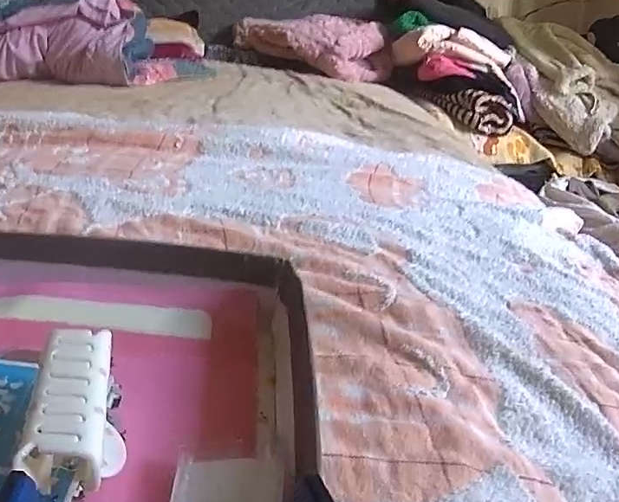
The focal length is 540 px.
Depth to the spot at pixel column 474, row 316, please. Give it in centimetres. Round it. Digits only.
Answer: 35
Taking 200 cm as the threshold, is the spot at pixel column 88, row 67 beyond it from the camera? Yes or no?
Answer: No
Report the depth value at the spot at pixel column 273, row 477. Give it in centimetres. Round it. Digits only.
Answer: 17
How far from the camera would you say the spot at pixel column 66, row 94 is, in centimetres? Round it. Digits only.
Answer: 96
